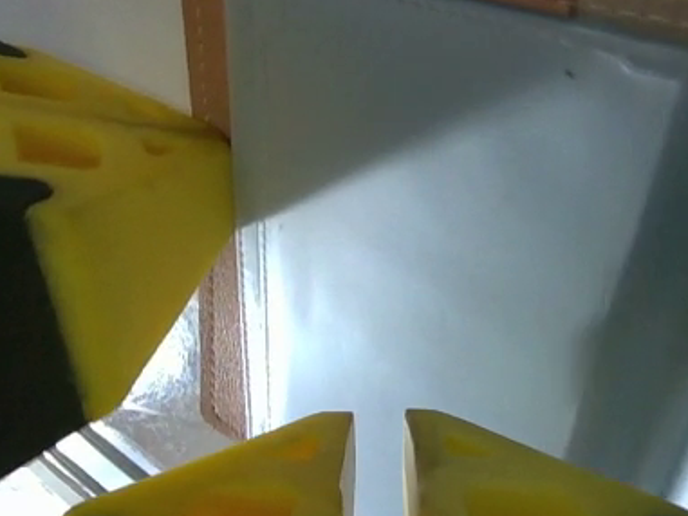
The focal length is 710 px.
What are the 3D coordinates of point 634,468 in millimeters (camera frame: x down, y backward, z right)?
(26, -89, 36)

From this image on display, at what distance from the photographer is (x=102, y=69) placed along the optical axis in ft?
0.41

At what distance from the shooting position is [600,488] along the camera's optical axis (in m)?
0.07

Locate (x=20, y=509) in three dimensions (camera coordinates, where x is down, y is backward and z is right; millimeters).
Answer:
(100, -297, -129)

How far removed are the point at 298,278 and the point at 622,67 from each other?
2.41 inches

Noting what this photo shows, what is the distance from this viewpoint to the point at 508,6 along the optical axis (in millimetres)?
71

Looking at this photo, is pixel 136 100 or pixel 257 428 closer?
pixel 136 100

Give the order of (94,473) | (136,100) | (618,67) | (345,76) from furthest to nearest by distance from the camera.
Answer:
1. (94,473)
2. (136,100)
3. (345,76)
4. (618,67)

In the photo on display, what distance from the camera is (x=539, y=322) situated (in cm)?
8.6

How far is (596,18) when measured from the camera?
0.222ft

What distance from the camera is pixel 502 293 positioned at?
0.286 ft

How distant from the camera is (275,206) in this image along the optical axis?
10.7 centimetres

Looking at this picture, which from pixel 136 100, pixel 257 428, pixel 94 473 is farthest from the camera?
pixel 94 473

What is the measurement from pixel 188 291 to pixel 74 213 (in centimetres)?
3.0

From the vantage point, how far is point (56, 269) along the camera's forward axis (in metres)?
0.08

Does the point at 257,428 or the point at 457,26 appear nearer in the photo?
the point at 457,26

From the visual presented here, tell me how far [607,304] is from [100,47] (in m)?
0.09

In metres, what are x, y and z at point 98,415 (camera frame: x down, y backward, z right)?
(0.021, -0.096, -0.032)

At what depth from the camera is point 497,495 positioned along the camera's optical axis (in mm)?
72

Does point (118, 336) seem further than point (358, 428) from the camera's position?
No

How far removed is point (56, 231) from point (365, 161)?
0.124 ft

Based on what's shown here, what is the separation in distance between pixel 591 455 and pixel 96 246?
6.6cm
